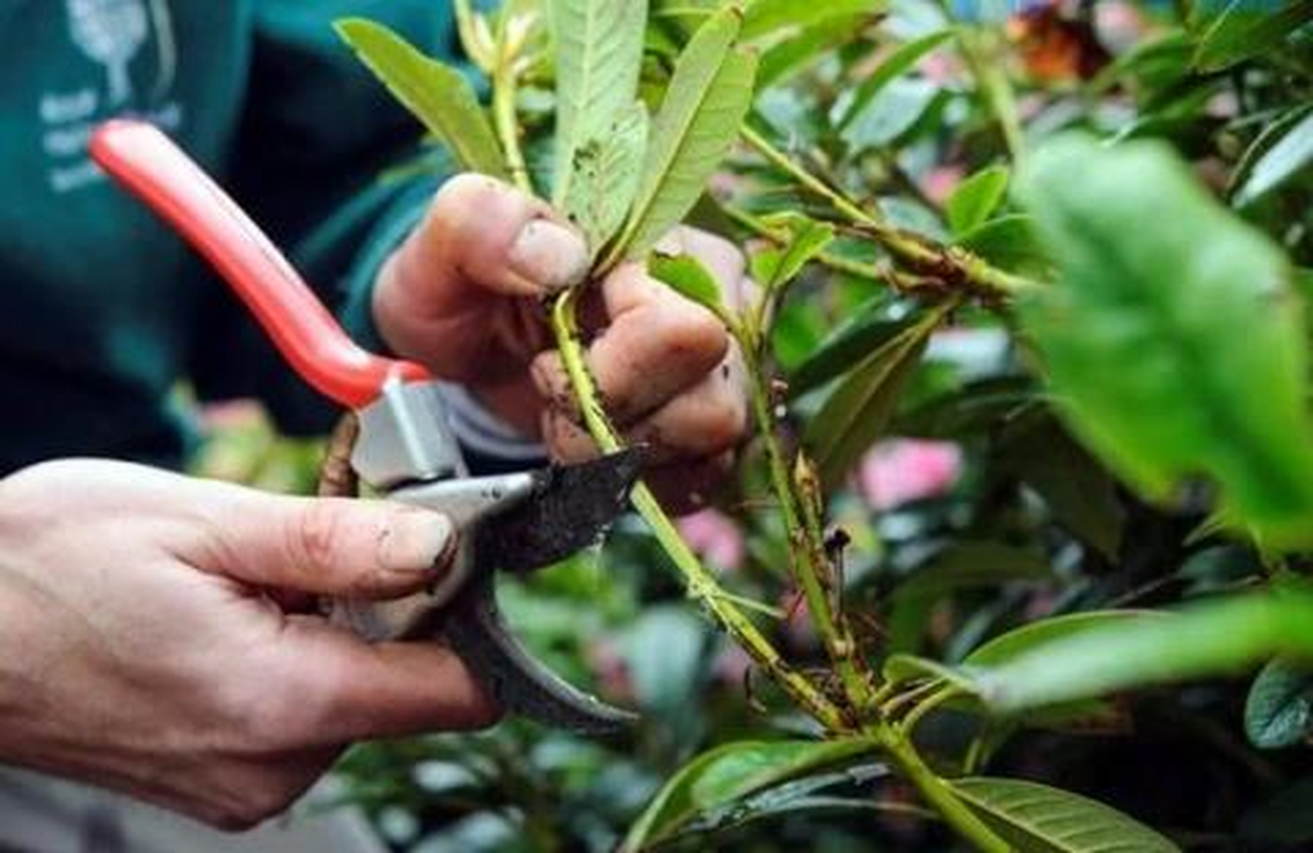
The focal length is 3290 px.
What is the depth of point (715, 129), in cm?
79.3
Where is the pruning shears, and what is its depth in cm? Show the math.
Pixel: (398, 444)
Opposite edges: (129, 121), (627, 723)
Span in pixels = sqrt((627 - 129)**2 + (723 - 121)**2) = 781 px
Physical span ~ 20.9 cm
Distance from the camera = focal length * physical span / span in pixels = 3290 * 20.9 / 781 = 88.0 cm
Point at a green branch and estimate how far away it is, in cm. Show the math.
Pixel: (898, 239)
Opposite edges: (745, 138), (1010, 296)
Span in pixels = sqrt((1010 - 745)**2 + (296 - 138)**2) = 309 px
Physical span ~ 7.9 cm
Distance from the camera = focal length * physical span / span in pixels = 3290 * 7.9 / 309 = 84.1 cm
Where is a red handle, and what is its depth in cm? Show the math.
Pixel: (244, 263)
Opposite edges: (105, 124), (376, 397)
Span in pixels = sqrt((376 - 105)**2 + (397 - 124)**2) = 385 px
Physical span ~ 11.0 cm
Distance from the camera = focal length * physical span / span in pixels = 3290 * 11.0 / 385 = 94.0 cm
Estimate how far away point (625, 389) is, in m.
0.913
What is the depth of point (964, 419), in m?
0.996
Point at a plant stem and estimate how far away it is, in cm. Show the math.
Pixel: (674, 539)
Opposite edges: (553, 304), (832, 731)
Span in pixels = sqrt((832 - 553)**2 + (731 - 304)**2) = 510 px
Physical span ~ 12.0 cm
Distance from the camera = focal length * physical span / span in pixels = 3290 * 12.0 / 510 = 77.4 cm
